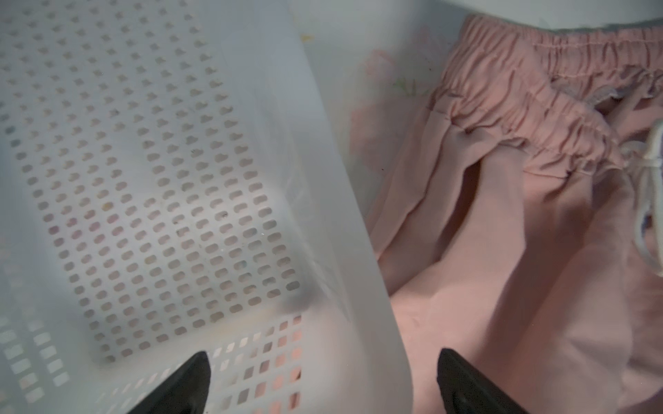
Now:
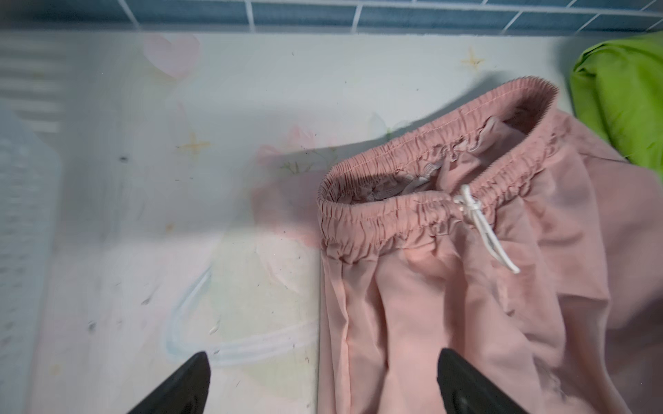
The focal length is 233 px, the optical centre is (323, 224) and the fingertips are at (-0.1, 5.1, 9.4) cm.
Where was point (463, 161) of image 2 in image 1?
[660, 104]
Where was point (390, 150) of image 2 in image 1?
[561, 45]
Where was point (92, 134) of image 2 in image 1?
out of view
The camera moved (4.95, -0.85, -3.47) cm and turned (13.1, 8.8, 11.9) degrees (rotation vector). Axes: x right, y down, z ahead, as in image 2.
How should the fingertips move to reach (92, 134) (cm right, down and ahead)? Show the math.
Same point in image 1: out of view, so can't triangulate
Depth ≈ 20.9 cm
Right of the camera ≈ -20.8 cm
Down from the camera ≈ -7.7 cm
From the fingertips = (right, down, depth) - fingertips = (-20.8, -7.7, 20.9) - (-0.1, 5.1, 9.4) = (-20.7, -12.8, 11.5) cm
Between the fingers? no
